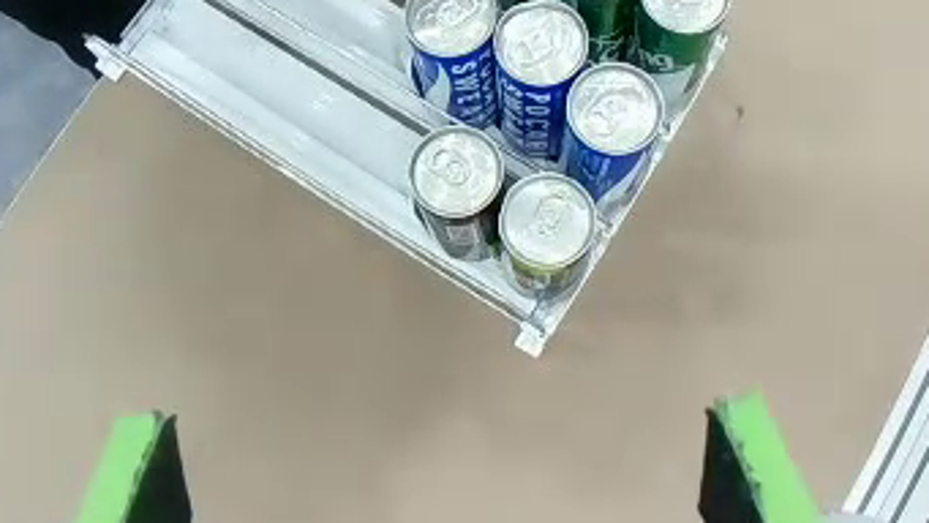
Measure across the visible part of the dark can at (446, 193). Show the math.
Physical size ≈ 4.6 cm
Edge pixels: (412, 193), (499, 193)
Apparent size = 499 − 412 = 87 px
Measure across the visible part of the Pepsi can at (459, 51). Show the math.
Physical size ≈ 4.4 cm
Edge pixels: (413, 53), (492, 50)
Apparent size = √((492 − 413)² + (53 − 50)²) = 79 px
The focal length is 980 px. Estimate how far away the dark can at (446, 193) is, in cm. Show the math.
Depth = focal length × physical size ÷ apparent size = 980 × 4.6 ÷ 87 = 51.8 cm
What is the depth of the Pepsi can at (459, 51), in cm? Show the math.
Depth = focal length × physical size ÷ apparent size = 980 × 4.4 ÷ 79 = 54.6 cm
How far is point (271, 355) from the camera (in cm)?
62.0
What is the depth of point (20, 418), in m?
0.616
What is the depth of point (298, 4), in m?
0.698
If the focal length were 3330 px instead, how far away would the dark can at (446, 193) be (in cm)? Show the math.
Depth = focal length × physical size ÷ apparent size = 3330 × 4.6 ÷ 87 = 176.1 cm
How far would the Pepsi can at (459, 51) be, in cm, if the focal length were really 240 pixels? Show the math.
Depth = focal length × physical size ÷ apparent size = 240 × 4.4 ÷ 79 = 13.4 cm
